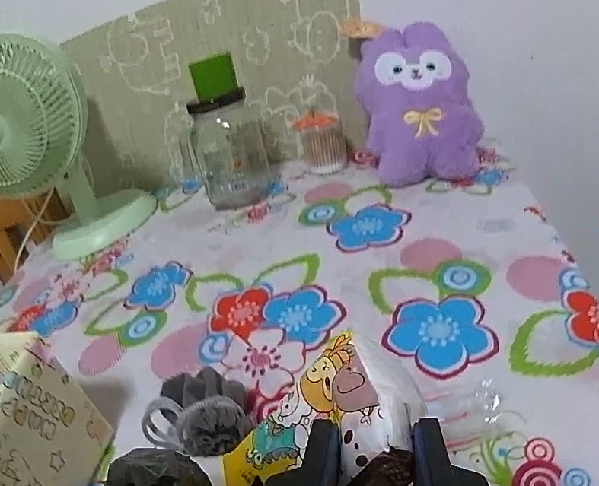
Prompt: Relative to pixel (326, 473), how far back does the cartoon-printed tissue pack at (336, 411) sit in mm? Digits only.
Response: 31

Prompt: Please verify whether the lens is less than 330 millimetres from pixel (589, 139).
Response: no

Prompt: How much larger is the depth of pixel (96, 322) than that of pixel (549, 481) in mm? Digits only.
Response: 247

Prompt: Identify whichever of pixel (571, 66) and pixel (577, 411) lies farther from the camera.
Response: pixel (571, 66)

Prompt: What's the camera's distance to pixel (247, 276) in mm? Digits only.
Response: 439

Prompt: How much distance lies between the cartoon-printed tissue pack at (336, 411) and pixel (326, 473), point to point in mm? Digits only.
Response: 31

